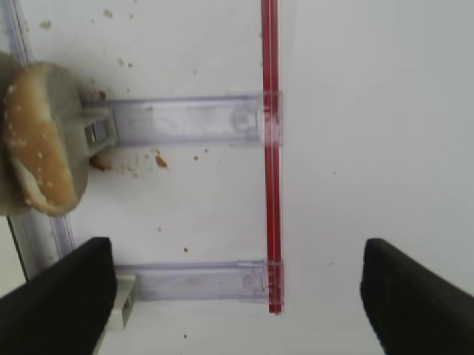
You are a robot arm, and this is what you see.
Input: The red strip sideways from the fingers: how far?
(A) 3 centimeters to the right
(B) 3 centimeters to the left
Output: A
Input: i need the depth for the red strip
(A) 29 centimeters
(B) 18 centimeters
Output: A
Input: In the end effector frame, what up/down move lines me up with the red strip?
(A) 11 centimeters down
(B) 11 centimeters up
Output: A
